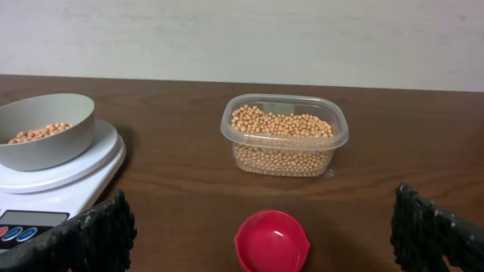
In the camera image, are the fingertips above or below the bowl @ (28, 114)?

below

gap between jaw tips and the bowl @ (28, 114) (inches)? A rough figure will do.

~15 in

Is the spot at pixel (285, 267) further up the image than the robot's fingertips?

no

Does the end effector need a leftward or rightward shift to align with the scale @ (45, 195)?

left

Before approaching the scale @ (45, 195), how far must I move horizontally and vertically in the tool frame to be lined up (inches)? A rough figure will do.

9 in left; 5 in down

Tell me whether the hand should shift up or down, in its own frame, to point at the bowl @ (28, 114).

down

